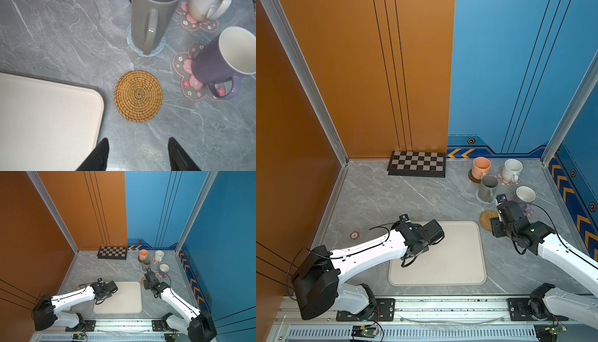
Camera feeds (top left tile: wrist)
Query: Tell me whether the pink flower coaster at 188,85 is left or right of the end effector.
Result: right
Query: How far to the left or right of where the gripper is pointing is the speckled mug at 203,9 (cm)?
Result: 17.1cm to the right
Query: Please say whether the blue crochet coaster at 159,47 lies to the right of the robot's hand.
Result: yes
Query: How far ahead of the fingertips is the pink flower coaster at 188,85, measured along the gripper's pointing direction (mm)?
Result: about 154mm
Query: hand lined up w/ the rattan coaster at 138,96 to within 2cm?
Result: no
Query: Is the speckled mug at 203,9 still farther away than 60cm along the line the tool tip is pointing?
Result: no
